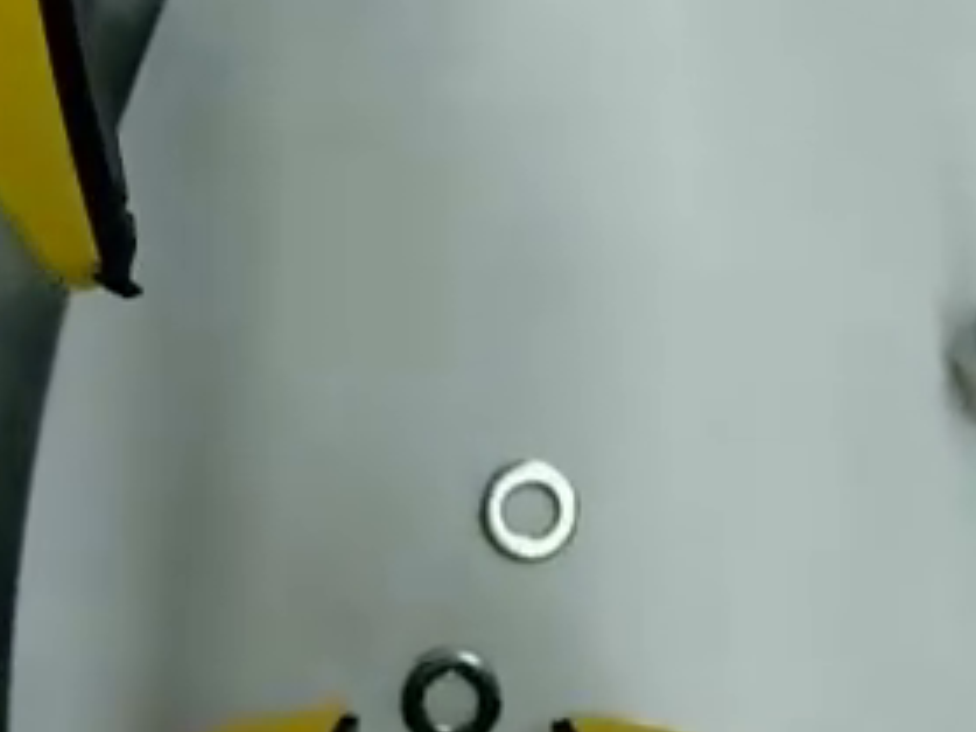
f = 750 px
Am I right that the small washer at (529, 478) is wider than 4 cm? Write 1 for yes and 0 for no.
0
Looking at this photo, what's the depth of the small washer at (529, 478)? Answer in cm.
14.3
